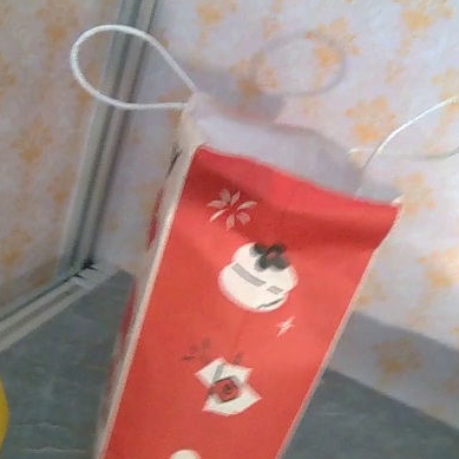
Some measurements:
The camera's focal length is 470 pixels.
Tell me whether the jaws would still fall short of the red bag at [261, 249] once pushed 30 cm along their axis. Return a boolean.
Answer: false
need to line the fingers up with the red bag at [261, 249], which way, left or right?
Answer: right
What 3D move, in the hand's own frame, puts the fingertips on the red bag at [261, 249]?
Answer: right 1.1 cm / down 4.8 cm / forward 14.4 cm
